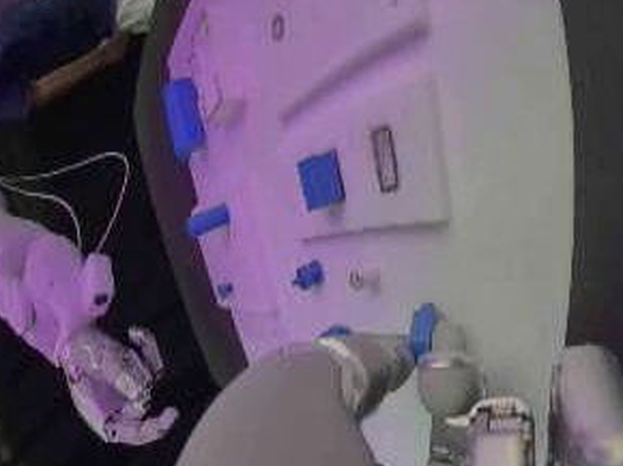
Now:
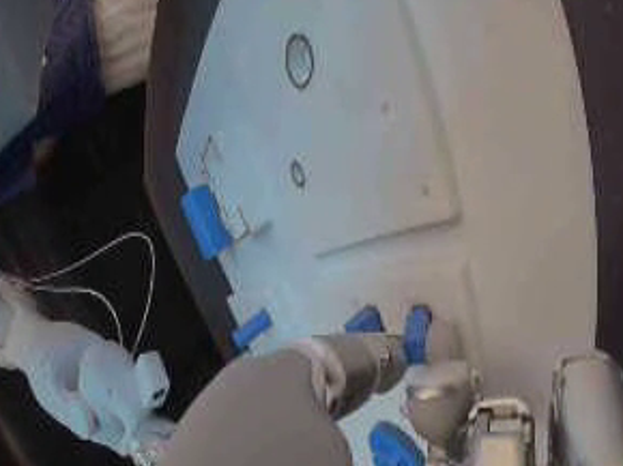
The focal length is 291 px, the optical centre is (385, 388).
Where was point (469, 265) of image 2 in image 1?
[436, 79]
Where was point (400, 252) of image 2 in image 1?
[366, 85]
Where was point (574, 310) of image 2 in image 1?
[552, 111]
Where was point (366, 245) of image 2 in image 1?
[332, 89]
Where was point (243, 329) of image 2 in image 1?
[197, 217]
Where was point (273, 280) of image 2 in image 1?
[239, 168]
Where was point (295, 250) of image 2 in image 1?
[263, 121]
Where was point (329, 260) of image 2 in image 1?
[295, 121]
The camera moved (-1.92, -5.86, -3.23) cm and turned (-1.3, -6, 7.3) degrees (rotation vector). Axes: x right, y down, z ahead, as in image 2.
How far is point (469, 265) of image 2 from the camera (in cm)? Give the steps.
In image 1: (436, 79)
Lens distortion: too large to triangulate
Estimated depth ≈ 11.6 cm
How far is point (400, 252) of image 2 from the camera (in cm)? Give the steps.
In image 1: (366, 85)
Lens distortion: too large to triangulate
Estimated depth ≈ 13.6 cm
